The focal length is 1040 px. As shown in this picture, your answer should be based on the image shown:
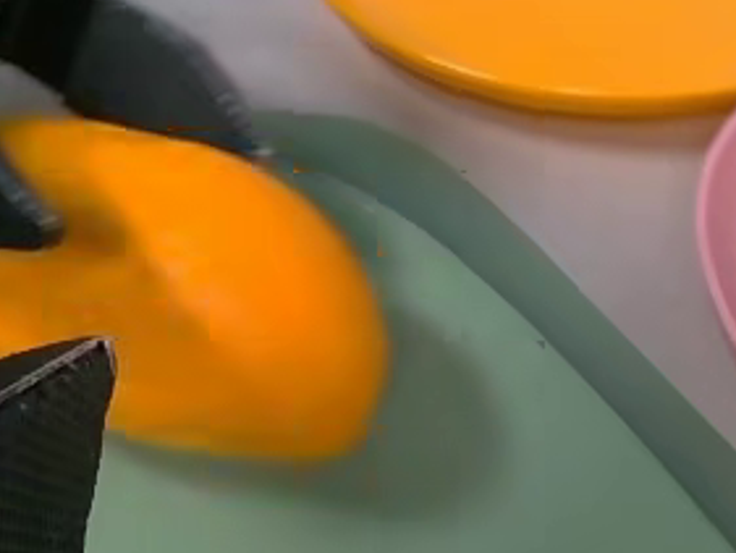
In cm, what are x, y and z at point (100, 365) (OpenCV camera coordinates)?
(-2.6, 0.9, 9.9)

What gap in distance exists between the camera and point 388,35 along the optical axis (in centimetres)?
31.9

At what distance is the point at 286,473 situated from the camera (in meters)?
0.205

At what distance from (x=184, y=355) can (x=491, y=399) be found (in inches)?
2.66

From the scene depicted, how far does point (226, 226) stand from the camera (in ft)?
0.642

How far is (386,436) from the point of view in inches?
8.38

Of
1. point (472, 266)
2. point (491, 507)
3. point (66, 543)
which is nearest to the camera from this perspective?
point (66, 543)

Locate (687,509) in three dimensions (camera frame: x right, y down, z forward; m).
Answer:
(0.062, 0.045, 0.200)

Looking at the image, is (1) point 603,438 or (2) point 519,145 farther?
(2) point 519,145

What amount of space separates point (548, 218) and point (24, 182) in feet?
0.460

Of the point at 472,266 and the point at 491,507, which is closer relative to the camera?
the point at 491,507

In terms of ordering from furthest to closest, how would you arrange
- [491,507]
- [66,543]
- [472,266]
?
[472,266] > [491,507] > [66,543]

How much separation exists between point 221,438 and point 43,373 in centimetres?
11.8

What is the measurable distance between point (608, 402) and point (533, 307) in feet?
0.103

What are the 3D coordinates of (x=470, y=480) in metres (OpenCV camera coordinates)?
(0.020, 0.041, 0.206)

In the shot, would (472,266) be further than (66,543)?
Yes

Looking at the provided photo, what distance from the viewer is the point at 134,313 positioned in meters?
0.192

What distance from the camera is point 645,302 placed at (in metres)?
0.242

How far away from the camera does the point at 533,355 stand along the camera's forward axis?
0.229 meters

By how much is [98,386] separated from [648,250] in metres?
0.184

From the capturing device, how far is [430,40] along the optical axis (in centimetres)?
33.2

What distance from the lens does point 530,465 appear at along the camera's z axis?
0.209m

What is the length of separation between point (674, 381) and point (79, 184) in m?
0.131
